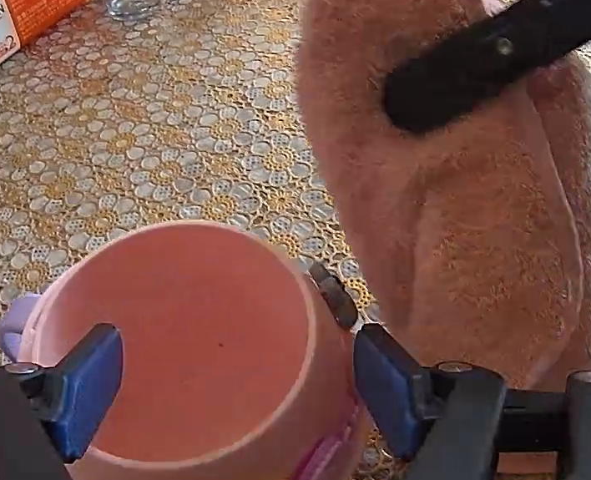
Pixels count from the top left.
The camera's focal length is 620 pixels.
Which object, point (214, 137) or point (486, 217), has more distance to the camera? point (214, 137)
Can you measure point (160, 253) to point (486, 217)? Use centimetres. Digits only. 9.8
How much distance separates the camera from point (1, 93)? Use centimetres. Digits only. 44.3
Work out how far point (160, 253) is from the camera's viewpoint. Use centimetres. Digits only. 19.0
